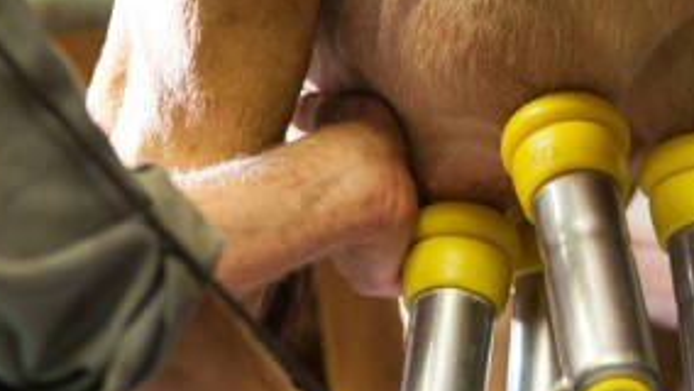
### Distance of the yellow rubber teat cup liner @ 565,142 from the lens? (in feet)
Close to 4.2 ft.

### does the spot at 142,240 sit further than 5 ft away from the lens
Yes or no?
No

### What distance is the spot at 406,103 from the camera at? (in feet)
It's 4.5 ft away.

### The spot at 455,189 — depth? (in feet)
Estimated at 4.5 ft.

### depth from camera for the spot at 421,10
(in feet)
Depth: 4.4 ft.

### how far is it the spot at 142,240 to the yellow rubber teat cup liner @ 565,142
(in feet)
They're about 1.2 ft apart.

